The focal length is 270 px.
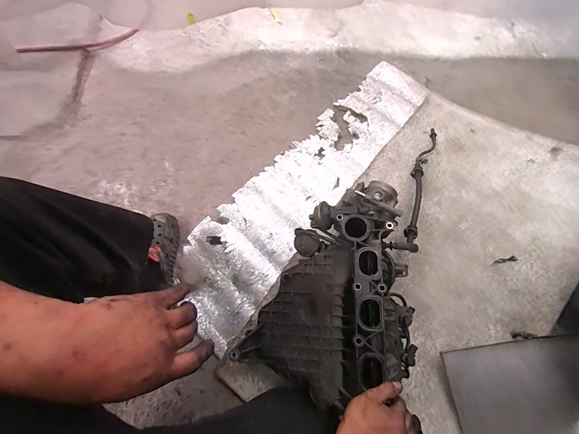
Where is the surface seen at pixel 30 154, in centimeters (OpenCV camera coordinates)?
(-83.1, -20.0, 85.0)

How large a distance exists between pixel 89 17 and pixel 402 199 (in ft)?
4.07

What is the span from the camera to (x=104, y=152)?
83.4cm

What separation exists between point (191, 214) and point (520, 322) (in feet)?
2.84

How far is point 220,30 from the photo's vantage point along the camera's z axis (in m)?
0.99

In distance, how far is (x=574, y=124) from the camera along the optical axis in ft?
2.84

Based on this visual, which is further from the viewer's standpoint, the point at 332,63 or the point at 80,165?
the point at 332,63

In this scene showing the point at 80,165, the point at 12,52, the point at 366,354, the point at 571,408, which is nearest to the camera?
the point at 366,354

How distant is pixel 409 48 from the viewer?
37.25 inches

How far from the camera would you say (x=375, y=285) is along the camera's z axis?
498 millimetres

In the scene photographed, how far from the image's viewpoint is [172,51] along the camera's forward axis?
97.4cm

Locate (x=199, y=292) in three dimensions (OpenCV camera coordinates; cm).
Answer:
(-23.0, 19.3, 67.8)

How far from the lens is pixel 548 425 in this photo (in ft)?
1.77

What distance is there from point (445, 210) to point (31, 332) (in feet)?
2.71

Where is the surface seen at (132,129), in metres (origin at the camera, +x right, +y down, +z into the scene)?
(-0.504, -0.280, 0.852)

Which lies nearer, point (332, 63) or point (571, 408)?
point (571, 408)

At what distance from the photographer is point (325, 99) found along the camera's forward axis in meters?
0.87

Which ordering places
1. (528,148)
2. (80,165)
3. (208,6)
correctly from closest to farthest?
(528,148), (80,165), (208,6)

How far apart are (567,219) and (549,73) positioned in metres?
0.61

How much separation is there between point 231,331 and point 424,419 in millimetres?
457

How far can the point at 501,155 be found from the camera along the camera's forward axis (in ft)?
2.43

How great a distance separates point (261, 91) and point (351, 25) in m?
0.45

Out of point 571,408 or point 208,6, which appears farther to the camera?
point 208,6
